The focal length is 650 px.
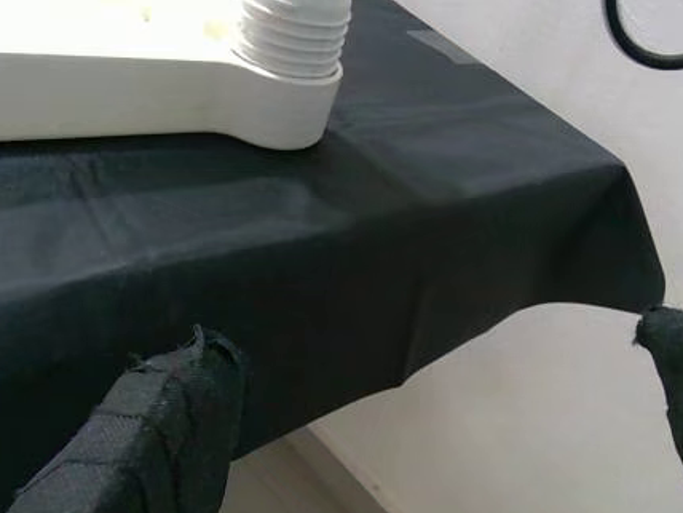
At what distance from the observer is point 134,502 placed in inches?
2.81

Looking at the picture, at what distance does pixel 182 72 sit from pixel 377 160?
10.6cm

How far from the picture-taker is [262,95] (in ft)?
1.016

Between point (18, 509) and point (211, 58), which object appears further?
point (211, 58)

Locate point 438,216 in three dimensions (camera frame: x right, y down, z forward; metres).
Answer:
(0.050, -0.020, 0.331)

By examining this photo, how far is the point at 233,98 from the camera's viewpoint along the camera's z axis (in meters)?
0.311

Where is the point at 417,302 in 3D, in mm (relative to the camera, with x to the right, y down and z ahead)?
(42, 26, 351)

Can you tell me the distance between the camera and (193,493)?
85 millimetres

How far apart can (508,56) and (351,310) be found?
368 mm

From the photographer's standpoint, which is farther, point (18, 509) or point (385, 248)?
point (385, 248)

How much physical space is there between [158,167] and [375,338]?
136 mm

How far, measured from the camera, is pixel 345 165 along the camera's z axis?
33.3cm

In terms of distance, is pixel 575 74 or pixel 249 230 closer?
pixel 249 230

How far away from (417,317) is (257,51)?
0.158 meters

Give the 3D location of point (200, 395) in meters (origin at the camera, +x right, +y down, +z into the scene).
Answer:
(-0.018, 0.018, 0.088)

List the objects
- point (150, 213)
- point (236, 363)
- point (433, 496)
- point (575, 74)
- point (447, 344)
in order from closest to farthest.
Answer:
point (236, 363) → point (150, 213) → point (447, 344) → point (575, 74) → point (433, 496)

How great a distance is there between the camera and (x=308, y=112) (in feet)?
1.049

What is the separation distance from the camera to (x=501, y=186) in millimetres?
366

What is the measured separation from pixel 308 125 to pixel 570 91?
0.320 metres

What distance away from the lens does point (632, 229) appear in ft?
1.444

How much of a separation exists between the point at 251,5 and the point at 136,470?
26.1 centimetres

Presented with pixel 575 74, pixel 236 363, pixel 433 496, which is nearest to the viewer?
pixel 236 363

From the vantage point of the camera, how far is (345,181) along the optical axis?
321 millimetres
